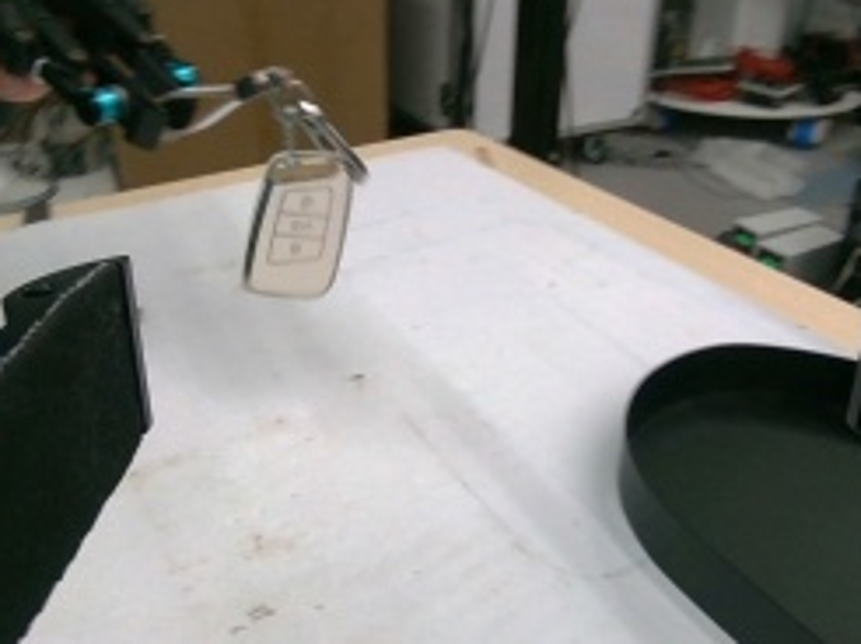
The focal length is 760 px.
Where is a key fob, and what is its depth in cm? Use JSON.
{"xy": [299, 222], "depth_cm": 31.3}
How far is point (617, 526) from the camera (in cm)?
31.0
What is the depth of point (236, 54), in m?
2.025
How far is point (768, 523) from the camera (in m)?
0.310
